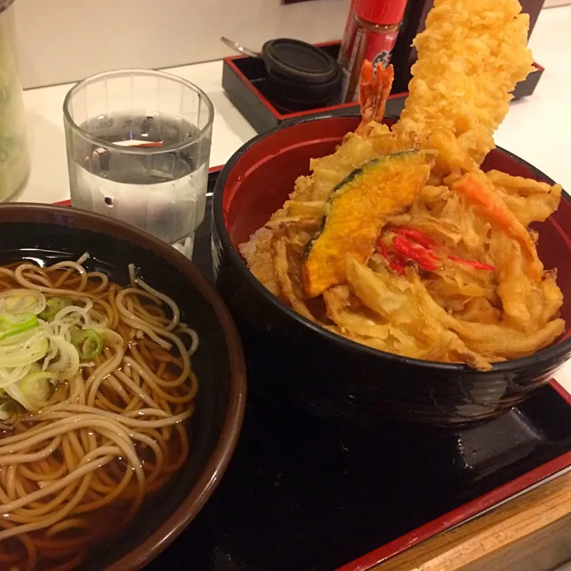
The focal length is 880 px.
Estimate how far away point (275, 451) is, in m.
0.37
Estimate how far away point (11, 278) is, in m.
0.42
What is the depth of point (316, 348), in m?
0.32
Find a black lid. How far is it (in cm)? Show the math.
Pixel: (299, 61)
Endpoints: (262, 50), (337, 72)
Size in pixels = sqrt((337 - 262)**2 + (72 - 50)**2) = 78 px
Actual size ~ 4.9 cm
Distance = focal length * actual size / size in pixels = 880 * 4.9 / 78 = 55.3 cm
